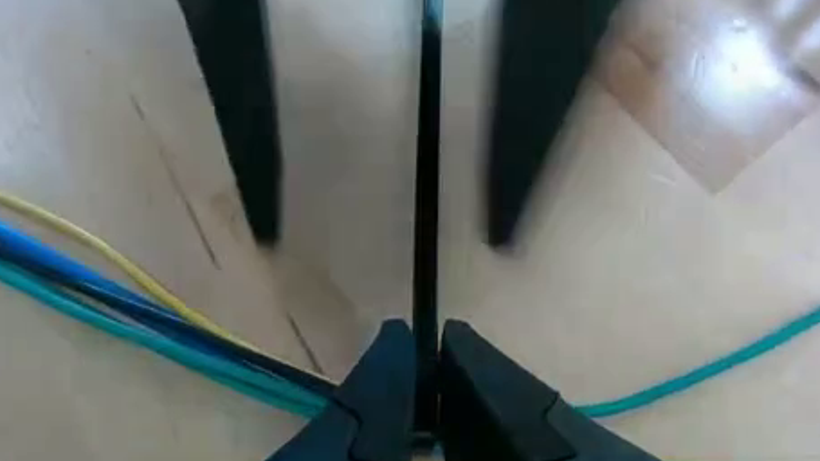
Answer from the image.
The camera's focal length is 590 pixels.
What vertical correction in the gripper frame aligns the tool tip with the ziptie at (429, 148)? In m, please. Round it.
0.03 m up.
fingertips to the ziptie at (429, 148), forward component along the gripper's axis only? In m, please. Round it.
Around 0.04 m.
